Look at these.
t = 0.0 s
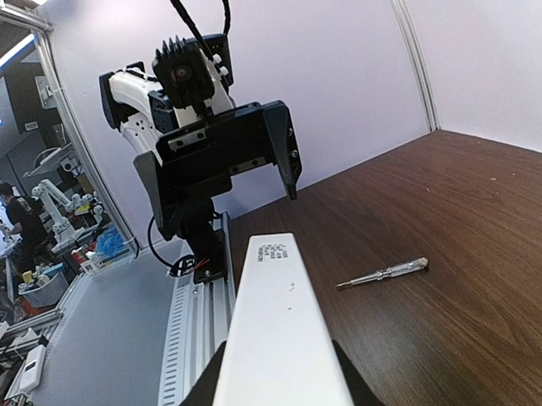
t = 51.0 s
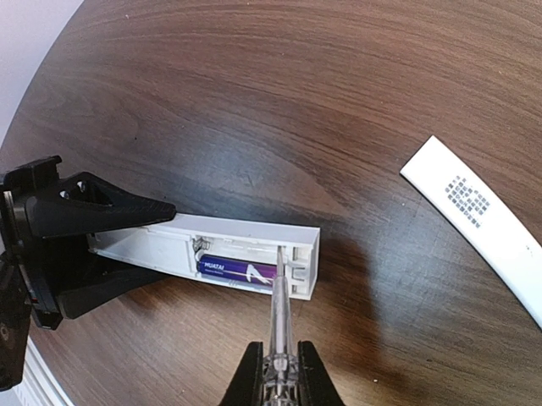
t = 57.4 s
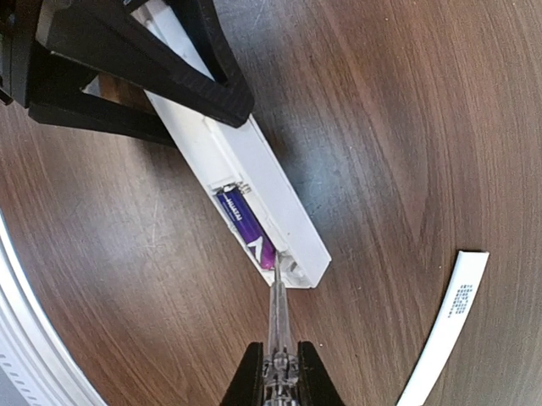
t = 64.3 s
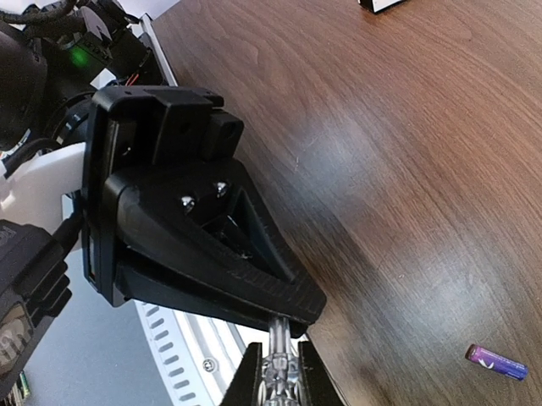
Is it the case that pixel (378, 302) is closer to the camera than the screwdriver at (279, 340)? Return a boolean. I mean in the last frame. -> False
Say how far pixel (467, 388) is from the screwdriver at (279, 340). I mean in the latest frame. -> Roughly 139 millimetres in a straight line.
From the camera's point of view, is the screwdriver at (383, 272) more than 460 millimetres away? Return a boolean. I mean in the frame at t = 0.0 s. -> False
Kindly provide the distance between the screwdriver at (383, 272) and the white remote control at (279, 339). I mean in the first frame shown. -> Just about 335 millimetres.
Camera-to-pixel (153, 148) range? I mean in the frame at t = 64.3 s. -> About 99 millimetres from the camera.
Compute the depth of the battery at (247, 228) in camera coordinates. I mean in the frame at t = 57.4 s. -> The camera is 125 millimetres from the battery at (247, 228).
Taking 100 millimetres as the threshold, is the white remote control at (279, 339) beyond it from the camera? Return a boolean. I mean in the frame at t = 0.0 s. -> False
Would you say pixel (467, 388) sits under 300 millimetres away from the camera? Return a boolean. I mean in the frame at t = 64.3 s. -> True
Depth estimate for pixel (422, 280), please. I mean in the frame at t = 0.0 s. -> Roughly 330 millimetres.
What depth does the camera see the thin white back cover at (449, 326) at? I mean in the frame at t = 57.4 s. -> Somewhere near 170 millimetres.
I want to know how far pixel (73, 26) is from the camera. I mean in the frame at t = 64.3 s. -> 134 millimetres, roughly.
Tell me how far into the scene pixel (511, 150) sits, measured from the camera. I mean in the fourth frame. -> Depth: 158 millimetres.
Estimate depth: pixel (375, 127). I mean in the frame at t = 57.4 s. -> Somewhere near 145 millimetres.
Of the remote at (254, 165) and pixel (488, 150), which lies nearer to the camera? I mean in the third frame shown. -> The remote at (254, 165) is closer.
